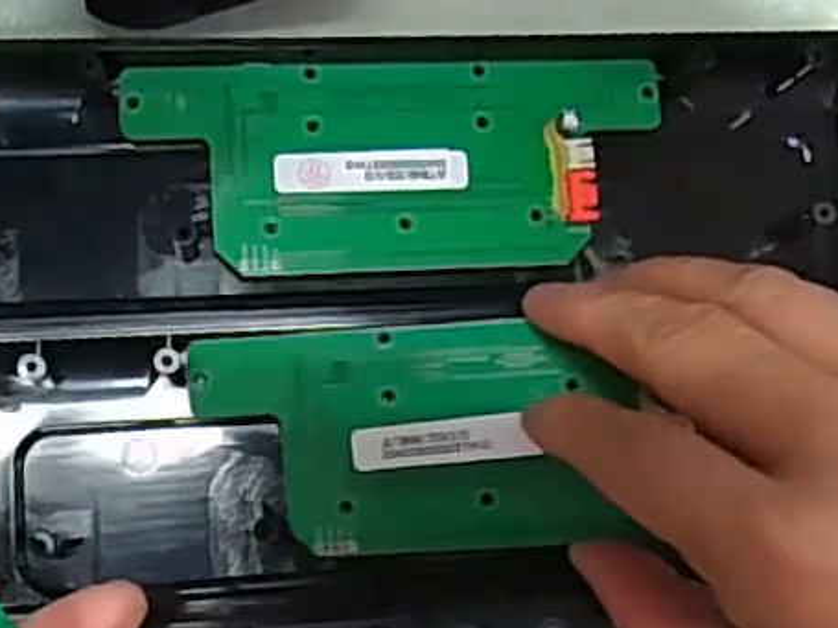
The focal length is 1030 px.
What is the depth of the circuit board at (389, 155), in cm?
26.4
